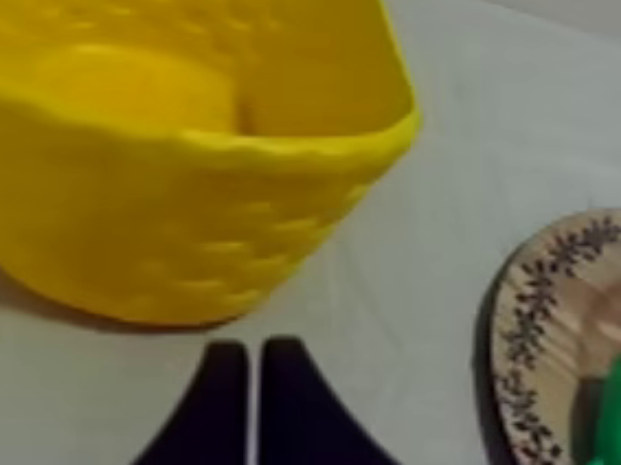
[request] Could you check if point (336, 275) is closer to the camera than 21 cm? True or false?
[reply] false
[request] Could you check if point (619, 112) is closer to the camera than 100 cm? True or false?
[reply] true
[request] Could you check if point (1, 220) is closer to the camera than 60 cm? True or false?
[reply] true
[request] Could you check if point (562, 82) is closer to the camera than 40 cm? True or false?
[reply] false
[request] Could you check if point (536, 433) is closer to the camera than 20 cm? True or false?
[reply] false
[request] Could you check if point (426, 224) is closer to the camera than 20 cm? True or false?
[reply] false
